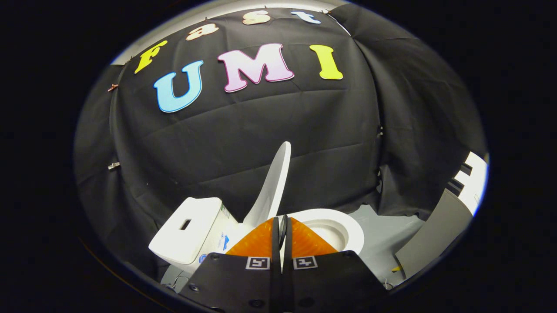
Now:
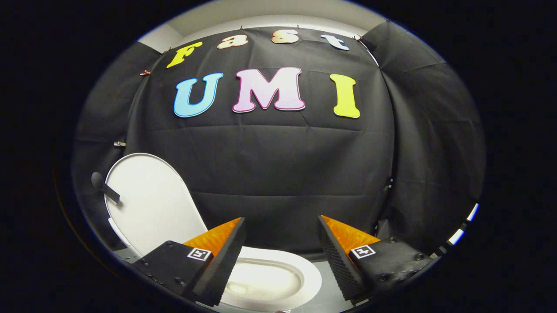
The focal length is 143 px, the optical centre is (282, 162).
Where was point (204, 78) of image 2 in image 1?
[183, 69]
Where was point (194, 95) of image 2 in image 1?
[178, 87]
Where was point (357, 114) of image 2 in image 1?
[340, 76]
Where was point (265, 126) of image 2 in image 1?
[261, 98]
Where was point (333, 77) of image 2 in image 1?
[313, 47]
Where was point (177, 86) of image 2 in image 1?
[155, 85]
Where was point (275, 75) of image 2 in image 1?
[258, 52]
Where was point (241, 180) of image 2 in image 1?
[254, 153]
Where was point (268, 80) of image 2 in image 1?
[252, 57]
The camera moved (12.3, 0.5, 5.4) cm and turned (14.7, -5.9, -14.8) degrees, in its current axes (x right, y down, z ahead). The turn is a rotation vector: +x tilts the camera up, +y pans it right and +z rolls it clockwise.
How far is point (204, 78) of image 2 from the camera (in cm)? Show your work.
Match in image 1: (183, 69)
Lens distortion: too large to triangulate
Depth by eye ≈ 61.9 cm
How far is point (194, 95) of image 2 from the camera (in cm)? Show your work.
Match in image 1: (178, 87)
Lens distortion: too large to triangulate
Depth by eye ≈ 62.5 cm
